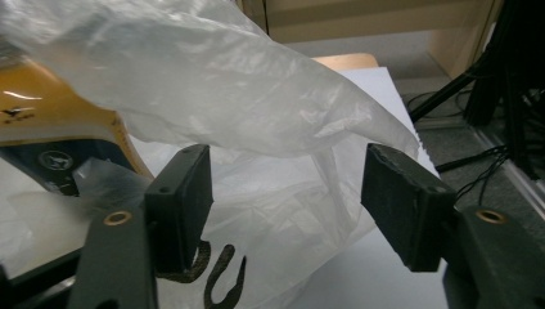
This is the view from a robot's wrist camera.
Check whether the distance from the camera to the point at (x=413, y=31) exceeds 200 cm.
No.
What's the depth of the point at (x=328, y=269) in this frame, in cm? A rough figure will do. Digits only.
17
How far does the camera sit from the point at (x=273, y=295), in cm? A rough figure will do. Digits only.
16
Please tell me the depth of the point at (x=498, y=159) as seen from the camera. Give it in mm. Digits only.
1090
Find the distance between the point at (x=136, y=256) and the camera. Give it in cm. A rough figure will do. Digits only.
6
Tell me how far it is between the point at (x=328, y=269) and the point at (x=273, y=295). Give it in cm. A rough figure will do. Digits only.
4
